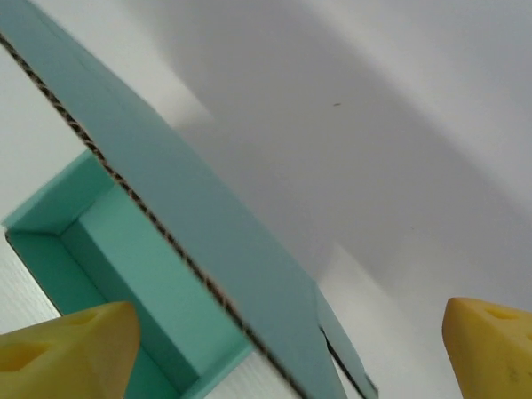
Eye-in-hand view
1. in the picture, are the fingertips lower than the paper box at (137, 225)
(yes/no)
Yes
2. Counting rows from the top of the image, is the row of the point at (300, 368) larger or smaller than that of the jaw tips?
Larger
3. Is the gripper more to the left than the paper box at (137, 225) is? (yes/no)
No
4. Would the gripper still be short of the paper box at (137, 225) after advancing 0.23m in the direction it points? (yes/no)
No
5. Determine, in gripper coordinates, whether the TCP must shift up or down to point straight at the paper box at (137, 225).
Down
